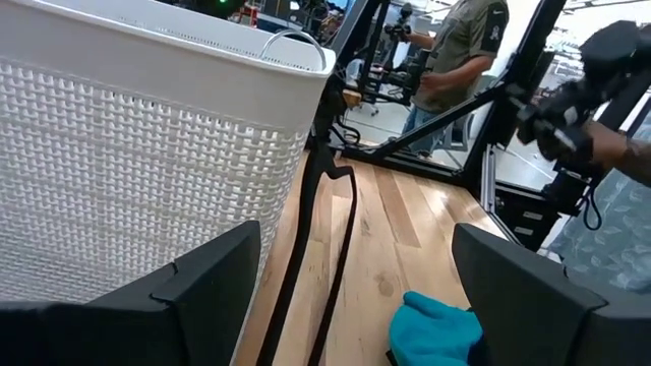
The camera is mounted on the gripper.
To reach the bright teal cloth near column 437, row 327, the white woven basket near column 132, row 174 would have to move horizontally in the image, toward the right.
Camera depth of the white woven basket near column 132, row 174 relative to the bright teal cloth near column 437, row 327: closer.
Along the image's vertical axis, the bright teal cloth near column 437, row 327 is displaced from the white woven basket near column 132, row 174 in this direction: down.
